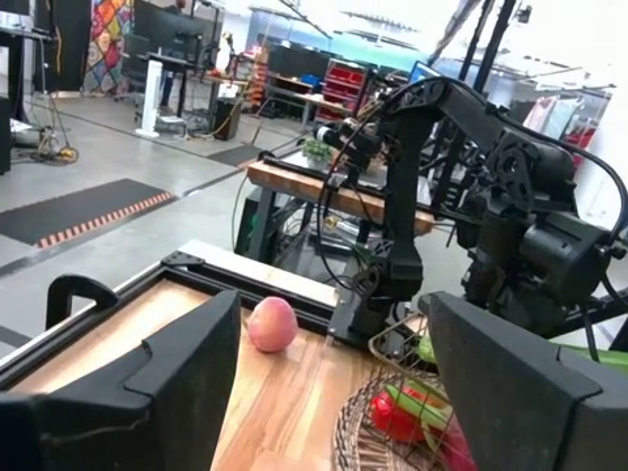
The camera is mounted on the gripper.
How far from the camera would you say the spot at pixel (313, 194) is? Report lengths in metres. Leave out the unit. Answer: 1.73
distance from camera to the spot at pixel (457, 172)? Report lengths in metres. Leave out the unit. Answer: 1.83
Which is nearest the camera out of the spot at pixel (249, 228) and the spot at pixel (7, 315)? Answer: spot at pixel (7, 315)
What is the distance between the camera and the spot at pixel (12, 45)? Report lengths in metres. Leave out the unit. Answer: 3.61
How far apart are the spot at pixel (457, 172) and the spot at pixel (249, 228) in real space, point to point? Report lengths in metres. Leave out the unit. Answer: 1.08
distance from camera to the spot at pixel (505, 270)? Report lengths in metres. Leave out the unit. Answer: 0.51
